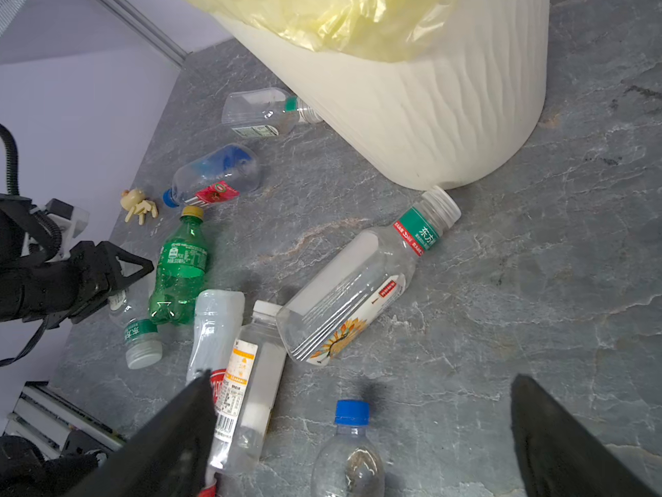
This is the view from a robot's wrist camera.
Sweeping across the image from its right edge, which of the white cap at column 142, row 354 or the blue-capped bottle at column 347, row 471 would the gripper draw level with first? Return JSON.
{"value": "the blue-capped bottle"}
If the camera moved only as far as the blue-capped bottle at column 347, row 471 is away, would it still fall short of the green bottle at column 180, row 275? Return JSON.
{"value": "yes"}
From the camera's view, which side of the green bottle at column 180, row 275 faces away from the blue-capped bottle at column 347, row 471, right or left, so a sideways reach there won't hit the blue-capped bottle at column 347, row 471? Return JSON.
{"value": "left"}
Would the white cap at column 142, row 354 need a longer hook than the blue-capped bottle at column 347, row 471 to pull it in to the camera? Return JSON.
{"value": "yes"}
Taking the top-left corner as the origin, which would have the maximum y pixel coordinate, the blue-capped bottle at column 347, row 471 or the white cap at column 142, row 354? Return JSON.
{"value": "the blue-capped bottle"}
